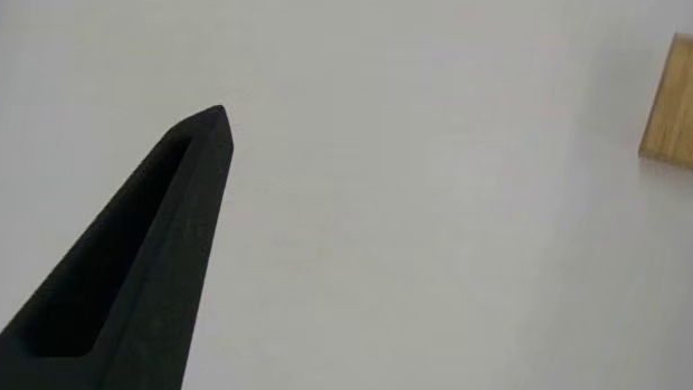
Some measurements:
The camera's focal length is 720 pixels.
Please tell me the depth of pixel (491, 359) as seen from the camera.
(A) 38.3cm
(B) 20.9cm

A

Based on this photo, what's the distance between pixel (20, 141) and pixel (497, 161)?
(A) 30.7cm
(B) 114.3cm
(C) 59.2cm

A

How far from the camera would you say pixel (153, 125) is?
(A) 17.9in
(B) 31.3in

A

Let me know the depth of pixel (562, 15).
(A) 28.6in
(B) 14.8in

B

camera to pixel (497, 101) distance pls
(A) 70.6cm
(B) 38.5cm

B

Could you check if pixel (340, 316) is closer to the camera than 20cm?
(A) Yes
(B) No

B

